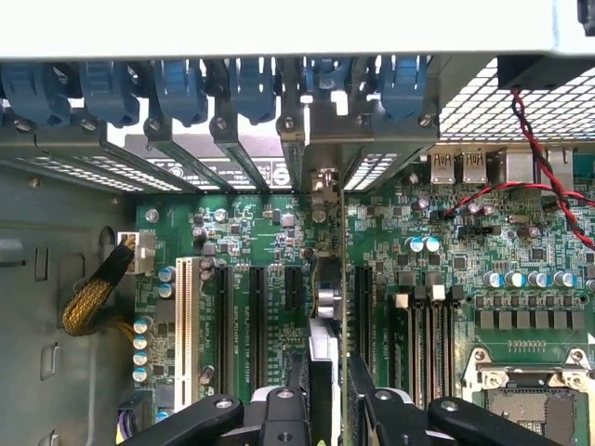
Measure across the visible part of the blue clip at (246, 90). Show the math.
Actual size ~ 1.2 cm
Opposite edges: (230, 92), (273, 88)
Size in pixels = sqrt((273 - 230)**2 + (92 - 88)**2) = 43 px
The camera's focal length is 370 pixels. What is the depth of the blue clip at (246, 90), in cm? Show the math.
Distance from the camera = focal length * actual size / size in pixels = 370 * 1.2 / 43 = 10.3 cm
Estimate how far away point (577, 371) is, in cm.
20.7
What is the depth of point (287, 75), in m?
0.11
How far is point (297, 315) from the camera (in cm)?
21.6
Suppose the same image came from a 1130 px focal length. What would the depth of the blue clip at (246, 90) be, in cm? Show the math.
Distance from the camera = focal length * actual size / size in pixels = 1130 * 1.2 / 43 = 31.5 cm
